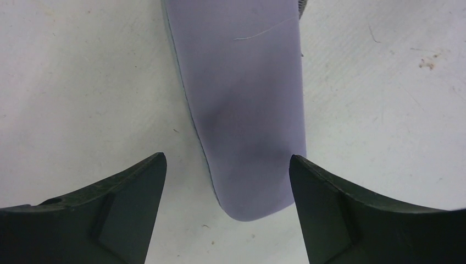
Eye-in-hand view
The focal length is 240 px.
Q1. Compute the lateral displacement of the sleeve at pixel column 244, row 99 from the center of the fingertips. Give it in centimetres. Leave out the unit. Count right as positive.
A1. +1.2

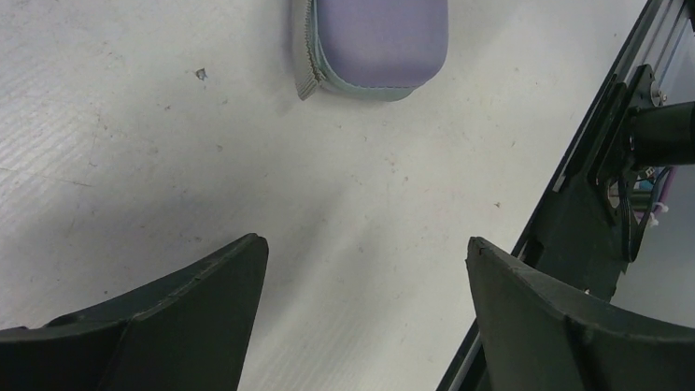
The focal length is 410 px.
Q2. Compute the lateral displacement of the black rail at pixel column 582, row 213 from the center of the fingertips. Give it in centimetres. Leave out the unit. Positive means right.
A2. +19.1

